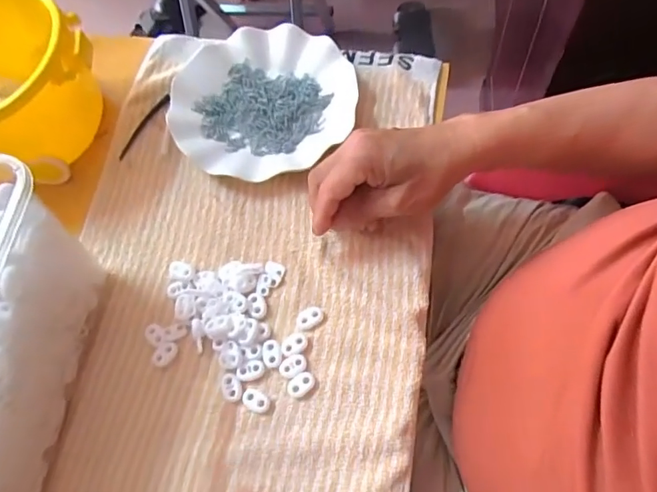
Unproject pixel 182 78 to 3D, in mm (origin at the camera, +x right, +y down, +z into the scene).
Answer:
(-146, -167, 477)

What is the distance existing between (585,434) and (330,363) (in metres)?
0.187

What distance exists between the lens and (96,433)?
1.203 feet

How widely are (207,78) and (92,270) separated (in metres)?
0.226

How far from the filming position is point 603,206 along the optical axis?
427 millimetres

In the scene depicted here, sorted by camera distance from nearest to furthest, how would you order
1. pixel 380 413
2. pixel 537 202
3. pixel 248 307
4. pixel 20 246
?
pixel 20 246, pixel 380 413, pixel 248 307, pixel 537 202

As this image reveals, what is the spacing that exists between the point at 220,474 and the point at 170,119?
12.72 inches

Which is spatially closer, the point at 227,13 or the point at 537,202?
the point at 537,202

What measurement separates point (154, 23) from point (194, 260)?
1.074 meters

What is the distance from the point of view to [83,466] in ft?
1.177

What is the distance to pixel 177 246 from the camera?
0.431 metres

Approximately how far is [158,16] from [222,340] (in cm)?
114.6

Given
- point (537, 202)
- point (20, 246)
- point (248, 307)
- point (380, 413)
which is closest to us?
point (20, 246)

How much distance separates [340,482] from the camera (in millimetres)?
332

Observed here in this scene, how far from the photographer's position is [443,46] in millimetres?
1255

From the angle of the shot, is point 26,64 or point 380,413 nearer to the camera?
point 380,413

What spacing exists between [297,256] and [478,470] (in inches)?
8.66

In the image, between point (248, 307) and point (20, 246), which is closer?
point (20, 246)

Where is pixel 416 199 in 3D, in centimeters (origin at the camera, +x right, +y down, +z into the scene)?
(6.9, -3.6, 36.4)

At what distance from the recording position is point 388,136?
34.2cm

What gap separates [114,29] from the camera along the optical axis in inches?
51.33

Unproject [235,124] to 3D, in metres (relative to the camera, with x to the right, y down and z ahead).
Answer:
(-0.092, -0.121, 0.471)

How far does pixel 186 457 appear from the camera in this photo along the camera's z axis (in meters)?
0.359
